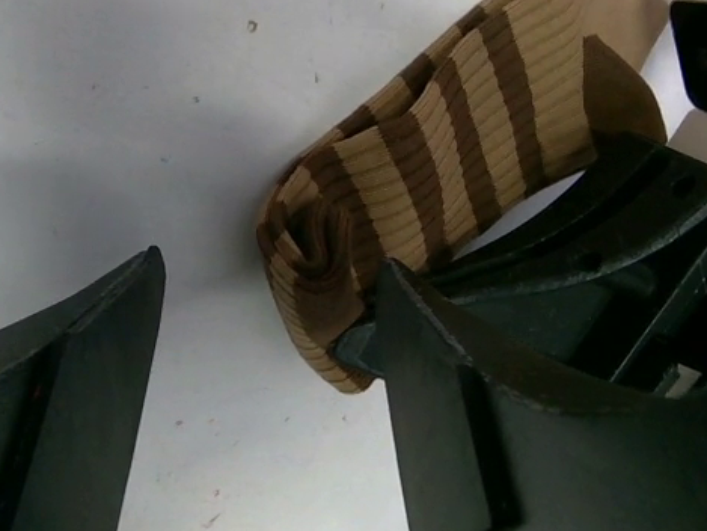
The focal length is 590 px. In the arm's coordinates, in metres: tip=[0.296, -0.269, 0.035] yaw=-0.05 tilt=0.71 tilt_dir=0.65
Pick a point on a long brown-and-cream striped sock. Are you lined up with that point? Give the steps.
Long brown-and-cream striped sock: at (493, 113)
Going straight down, the gripper lands at: (223, 226)
Error right in the image ~ 0.093 m
Error up in the image ~ 0.021 m
Image right, in the arm's axes = (cos(yaw), sin(yaw)) = (cos(-0.05), sin(-0.05)) = (0.999, -0.050)
Image up, in the arm's axes = (-sin(yaw), cos(yaw)) = (0.050, 0.999)
Move = error right * image right + error up * image up = 0.093 * (0.999, -0.050) + 0.021 * (0.050, 0.999) = (0.094, 0.016) m
Target = tip + move = (0.296, -0.269) + (0.094, 0.016) = (0.390, -0.253) m
Distance to move = sqrt(0.094**2 + 0.016**2) = 0.095 m
Lined up (within 0.02 m)? 0.095 >= 0.02, so no
